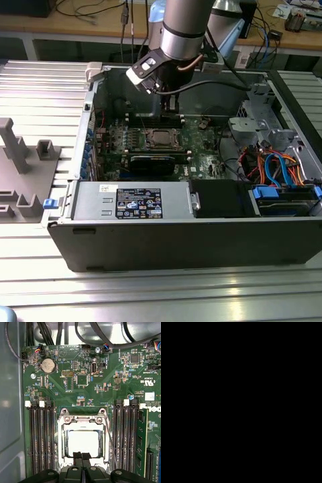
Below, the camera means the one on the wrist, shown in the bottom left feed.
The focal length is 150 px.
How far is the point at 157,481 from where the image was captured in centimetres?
22.3

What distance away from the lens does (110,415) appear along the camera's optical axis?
0.21 meters

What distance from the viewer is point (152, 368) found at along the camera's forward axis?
0.656ft

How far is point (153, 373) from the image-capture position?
0.682ft

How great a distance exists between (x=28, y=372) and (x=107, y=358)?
118 millimetres

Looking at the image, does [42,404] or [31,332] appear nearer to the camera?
[42,404]

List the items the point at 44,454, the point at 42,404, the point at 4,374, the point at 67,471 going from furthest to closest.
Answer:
the point at 44,454
the point at 42,404
the point at 4,374
the point at 67,471

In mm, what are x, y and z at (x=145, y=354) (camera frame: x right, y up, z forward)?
(91, 67, 206)

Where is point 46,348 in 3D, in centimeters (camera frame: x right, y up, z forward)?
(-5.1, 7.9, 20.9)

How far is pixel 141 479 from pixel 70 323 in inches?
8.52

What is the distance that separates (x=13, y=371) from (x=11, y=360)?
14 millimetres

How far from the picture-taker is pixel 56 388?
213 millimetres

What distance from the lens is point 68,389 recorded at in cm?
21.3

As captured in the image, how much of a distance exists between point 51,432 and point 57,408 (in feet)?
0.12

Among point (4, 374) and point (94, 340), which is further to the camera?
point (94, 340)

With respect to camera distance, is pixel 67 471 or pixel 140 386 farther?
pixel 140 386

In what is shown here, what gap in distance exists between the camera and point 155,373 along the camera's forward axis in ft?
0.68

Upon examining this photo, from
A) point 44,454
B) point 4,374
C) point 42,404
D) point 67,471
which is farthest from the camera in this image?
point 44,454

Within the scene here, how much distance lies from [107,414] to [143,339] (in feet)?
0.37

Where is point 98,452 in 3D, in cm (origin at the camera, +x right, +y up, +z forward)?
(2.6, -7.5, 21.5)

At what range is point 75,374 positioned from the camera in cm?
21.1

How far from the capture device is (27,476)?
22.5 cm

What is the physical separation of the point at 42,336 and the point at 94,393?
0.12 m
